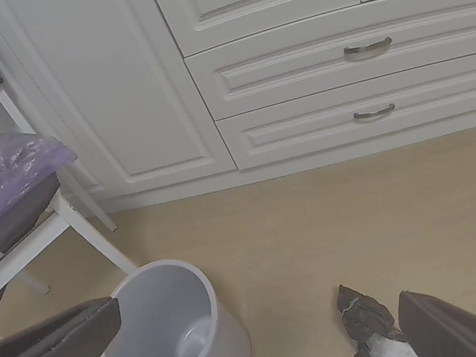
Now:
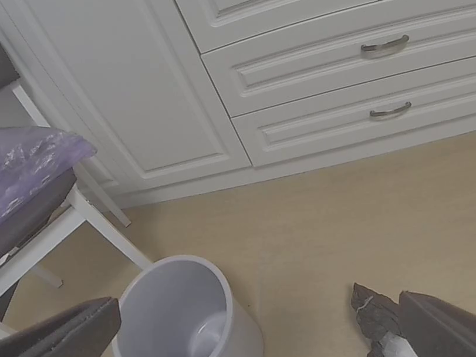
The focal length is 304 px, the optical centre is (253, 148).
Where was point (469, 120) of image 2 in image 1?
[453, 121]
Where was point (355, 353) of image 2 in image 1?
[343, 354]
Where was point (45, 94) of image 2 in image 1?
[29, 98]
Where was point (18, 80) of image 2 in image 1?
[1, 85]
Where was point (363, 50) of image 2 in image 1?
[345, 52]
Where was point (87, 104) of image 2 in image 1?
[71, 109]
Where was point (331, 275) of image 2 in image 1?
[318, 277]
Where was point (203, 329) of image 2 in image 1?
[190, 333]
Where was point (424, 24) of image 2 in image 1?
[407, 26]
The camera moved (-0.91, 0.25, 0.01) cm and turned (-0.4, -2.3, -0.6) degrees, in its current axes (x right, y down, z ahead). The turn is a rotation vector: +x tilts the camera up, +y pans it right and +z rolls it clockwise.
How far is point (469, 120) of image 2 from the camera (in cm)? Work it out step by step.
Match in image 1: (453, 121)
Lens distortion: too large to triangulate
Depth by eye ≈ 74.9 cm
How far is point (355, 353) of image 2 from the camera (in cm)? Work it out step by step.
Match in image 1: (343, 354)
Lens distortion: too large to triangulate
Depth by eye ≈ 50.1 cm
